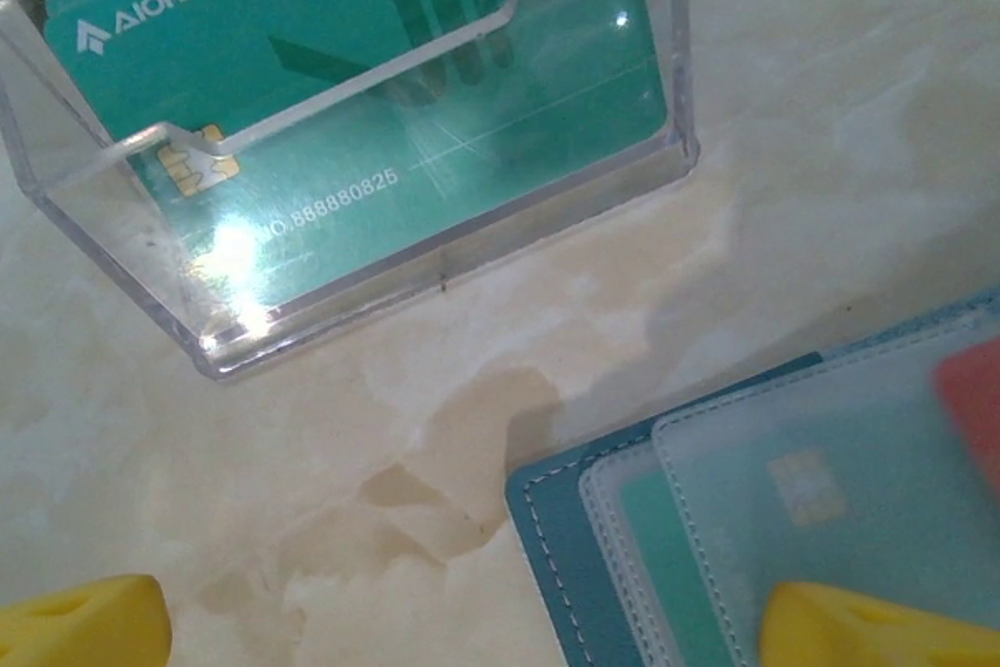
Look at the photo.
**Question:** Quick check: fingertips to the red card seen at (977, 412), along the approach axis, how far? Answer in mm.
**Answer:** Approximately 15 millimetres.

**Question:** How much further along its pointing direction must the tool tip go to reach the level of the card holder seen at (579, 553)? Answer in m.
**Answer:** 0.012 metres forward.

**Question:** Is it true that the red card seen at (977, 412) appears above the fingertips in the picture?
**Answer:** Yes.

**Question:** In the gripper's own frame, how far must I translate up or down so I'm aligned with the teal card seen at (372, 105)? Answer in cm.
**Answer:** It's 6.5 centimetres up.

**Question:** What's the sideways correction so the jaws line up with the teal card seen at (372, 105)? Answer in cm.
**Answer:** 1.5 centimetres to the left, more or less.

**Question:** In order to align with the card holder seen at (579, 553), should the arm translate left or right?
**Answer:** Confirmed: right.

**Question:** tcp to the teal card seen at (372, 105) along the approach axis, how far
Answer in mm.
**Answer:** Estimated 45 millimetres.

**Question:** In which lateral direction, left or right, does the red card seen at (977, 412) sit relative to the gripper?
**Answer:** Right, as far as I can tell.

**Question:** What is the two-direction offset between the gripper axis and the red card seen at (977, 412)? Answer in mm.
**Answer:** The gripper should go 76 millimetres to the right and 25 millimetres up.

